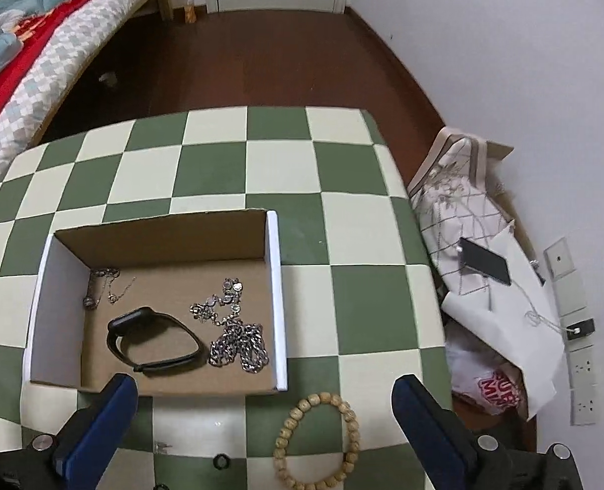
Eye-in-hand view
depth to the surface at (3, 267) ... 23 cm
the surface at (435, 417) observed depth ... 8 cm
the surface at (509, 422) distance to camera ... 60 cm
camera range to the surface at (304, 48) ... 134 cm
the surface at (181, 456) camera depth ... 18 cm
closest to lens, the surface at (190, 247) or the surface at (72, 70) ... The surface at (190, 247)
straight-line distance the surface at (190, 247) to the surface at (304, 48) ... 151 cm
